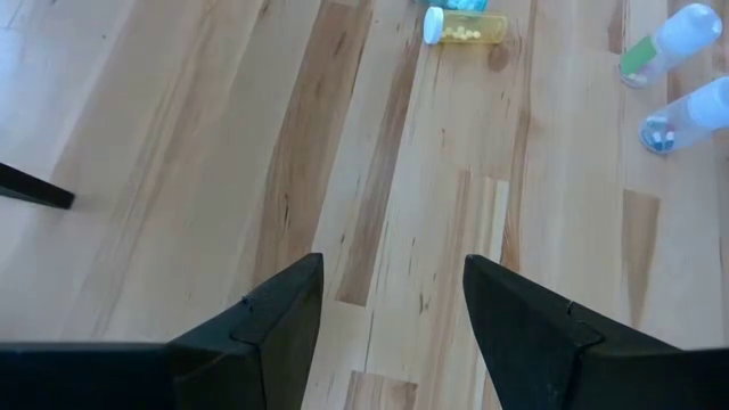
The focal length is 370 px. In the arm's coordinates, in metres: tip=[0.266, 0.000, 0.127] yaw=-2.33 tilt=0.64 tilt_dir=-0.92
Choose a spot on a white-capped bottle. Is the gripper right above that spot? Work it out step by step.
White-capped bottle: at (689, 32)
Spot straight below the gripper: (359, 295)
Gap right in the picture ≈ 0.229 m
Gap up in the picture ≈ 0.177 m
Picture right, in the arm's axes = (cos(yaw), sin(yaw)) = (cos(-2.33), sin(-2.33)) = (-0.688, -0.725)
Picture up, in the arm's axes = (-sin(yaw), cos(yaw)) = (0.725, -0.688)
Move = gap right * picture right + gap up * picture up = 0.229 * (-0.688, -0.725) + 0.177 * (0.725, -0.688) = (-0.029, -0.288) m
Target = tip + move = (0.266, 0.000) + (-0.029, -0.288) = (0.237, -0.288) m
Length of the move = sqrt((-0.029)^2 + (-0.288)^2) = 0.289 m
Lined up (within 0.02 m)? 0.289 >= 0.02, so no
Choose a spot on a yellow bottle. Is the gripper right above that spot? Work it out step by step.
Yellow bottle: at (451, 26)
Spot straight below the gripper: (359, 295)
Gap right in the picture ≈ 0.073 m
Gap up in the picture ≈ 0.210 m
Picture right, in the arm's axes = (cos(yaw), sin(yaw)) = (cos(-2.33), sin(-2.33)) = (-0.688, -0.725)
Picture up, in the arm's axes = (-sin(yaw), cos(yaw)) = (0.725, -0.688)
Move = gap right * picture right + gap up * picture up = 0.073 * (-0.688, -0.725) + 0.210 * (0.725, -0.688) = (0.102, -0.197) m
Target = tip + move = (0.266, 0.000) + (0.102, -0.197) = (0.368, -0.197) m
Length of the move = sqrt(0.102^2 + (-0.197)^2) = 0.222 m
Lined up (within 0.02 m)? 0.222 >= 0.02, so no
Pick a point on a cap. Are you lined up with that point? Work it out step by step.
Cap: at (710, 97)
Spot straight below the gripper: (359, 295)
Gap right in the picture ≈ 0.234 m
Gap up in the picture ≈ 0.128 m
Picture right, in the arm's axes = (cos(yaw), sin(yaw)) = (cos(-2.33), sin(-2.33)) = (-0.688, -0.725)
Picture up, in the arm's axes = (-sin(yaw), cos(yaw)) = (0.725, -0.688)
Move = gap right * picture right + gap up * picture up = 0.234 * (-0.688, -0.725) + 0.128 * (0.725, -0.688) = (-0.068, -0.258) m
Target = tip + move = (0.266, 0.000) + (-0.068, -0.258) = (0.198, -0.258) m
Length of the move = sqrt((-0.068)^2 + (-0.258)^2) = 0.267 m
Lined up (within 0.02 m)? 0.267 >= 0.02, so no
